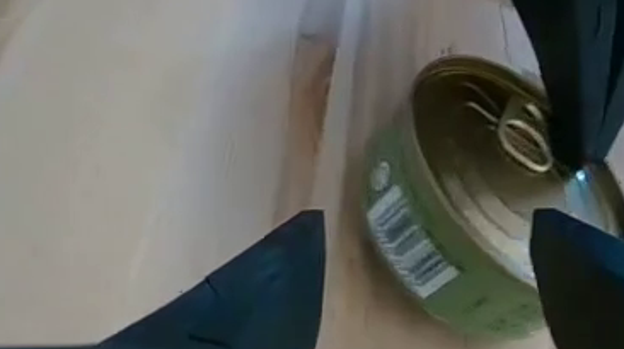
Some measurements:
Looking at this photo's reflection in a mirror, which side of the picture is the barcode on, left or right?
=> Left
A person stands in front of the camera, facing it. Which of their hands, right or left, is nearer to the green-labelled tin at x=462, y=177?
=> Left
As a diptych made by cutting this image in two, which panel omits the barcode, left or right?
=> Left
